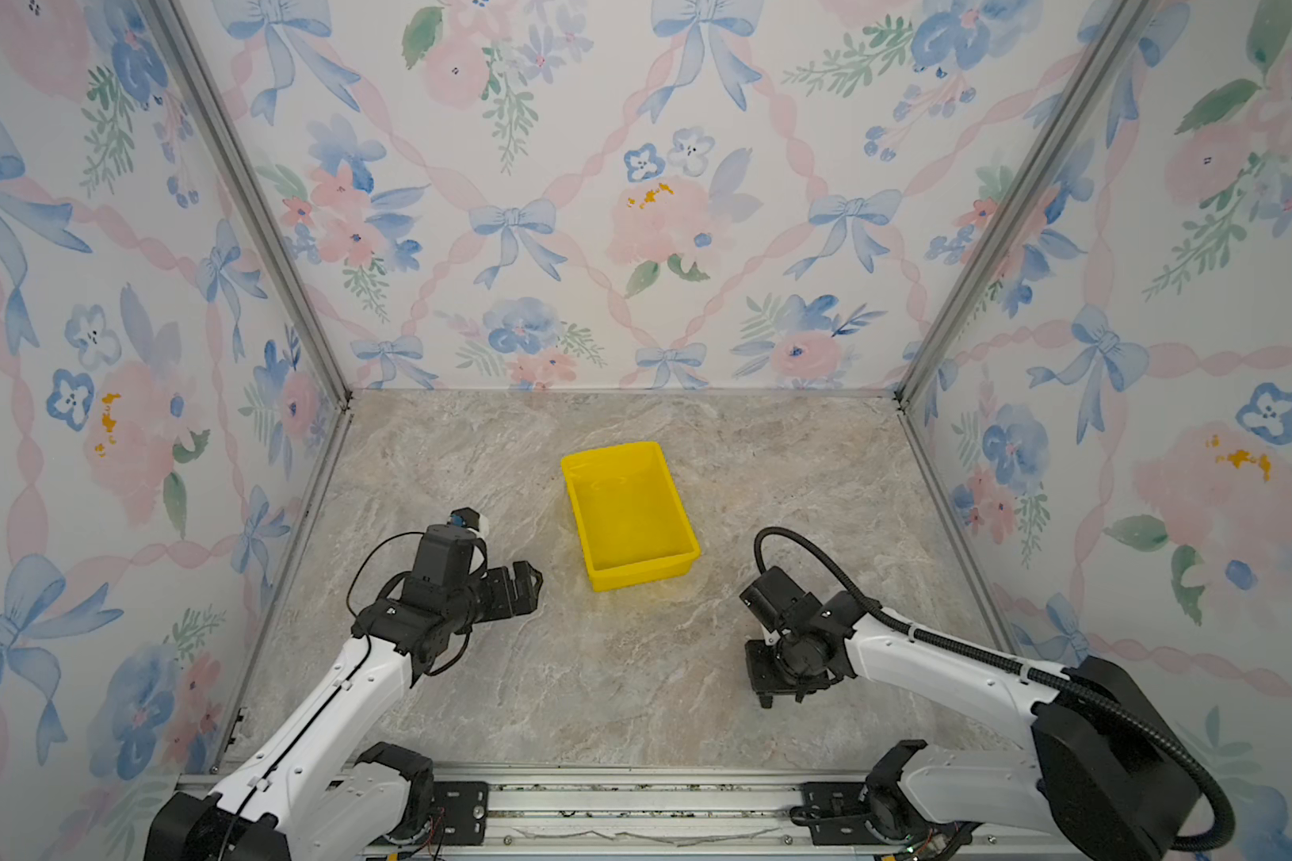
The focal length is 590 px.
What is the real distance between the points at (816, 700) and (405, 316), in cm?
95.0
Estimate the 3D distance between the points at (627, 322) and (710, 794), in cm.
78.7
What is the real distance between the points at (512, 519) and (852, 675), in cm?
60.2
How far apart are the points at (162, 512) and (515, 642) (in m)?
0.498
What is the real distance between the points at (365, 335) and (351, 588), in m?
0.656
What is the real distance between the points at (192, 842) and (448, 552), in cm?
30.6
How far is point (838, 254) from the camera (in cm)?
101.8
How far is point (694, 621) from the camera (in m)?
0.924
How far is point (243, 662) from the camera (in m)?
0.934
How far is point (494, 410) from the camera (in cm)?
120.3
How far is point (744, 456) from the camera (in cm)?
112.5
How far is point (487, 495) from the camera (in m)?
1.070
